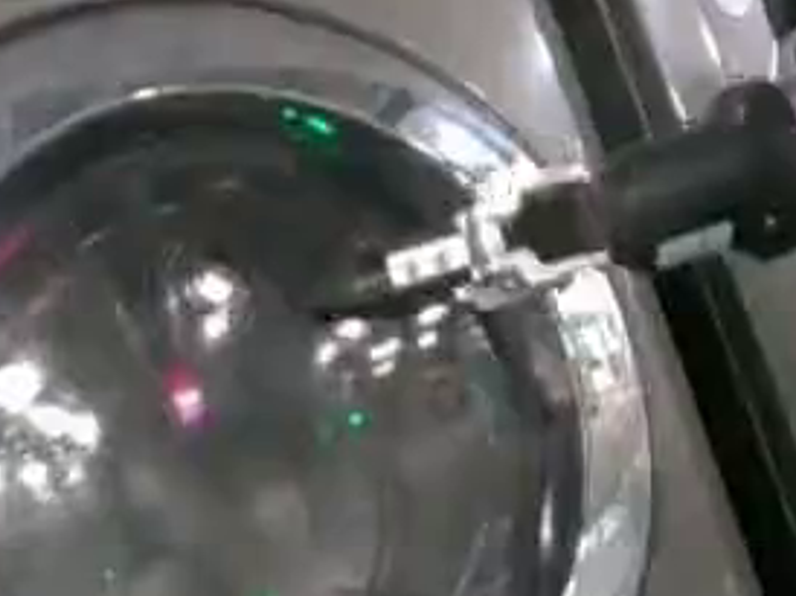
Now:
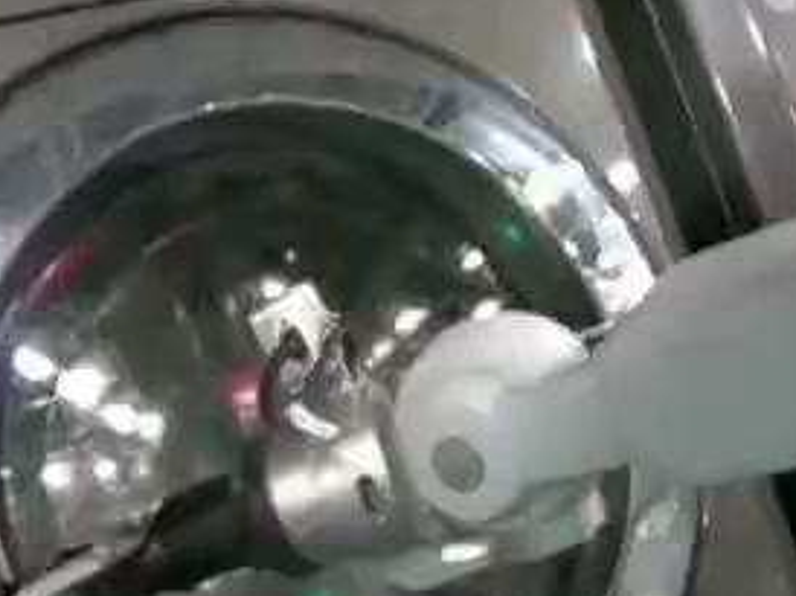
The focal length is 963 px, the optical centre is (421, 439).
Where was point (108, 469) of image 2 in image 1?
[40, 473]
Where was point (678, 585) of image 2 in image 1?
[631, 589]
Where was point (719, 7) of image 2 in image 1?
[671, 10]
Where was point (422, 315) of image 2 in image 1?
[371, 318]
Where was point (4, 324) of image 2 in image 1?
out of view
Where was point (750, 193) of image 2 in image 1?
hidden
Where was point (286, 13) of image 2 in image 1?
out of view
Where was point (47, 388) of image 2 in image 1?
out of view
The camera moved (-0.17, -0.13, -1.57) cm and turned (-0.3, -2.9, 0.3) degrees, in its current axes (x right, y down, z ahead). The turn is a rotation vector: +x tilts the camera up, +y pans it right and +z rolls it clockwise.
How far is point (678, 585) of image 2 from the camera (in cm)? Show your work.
In image 1: (631, 589)
Lens distortion: small
Corrected for the turn = (631, 589) rotated by (0.3, 2.9, -0.3) degrees = (683, 584)
Disparity in x = 683 − 678 = 5 px, too small to triangulate
Estimated depth ≈ 69.1 cm
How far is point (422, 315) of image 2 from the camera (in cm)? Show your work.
In image 1: (371, 318)
Lens distortion: small
Corrected for the turn = (371, 318) rotated by (0.3, 2.9, -0.3) degrees = (419, 313)
Disparity in x = 419 − 422 = -3 px, too small to triangulate
Estimated depth ≈ 67.9 cm
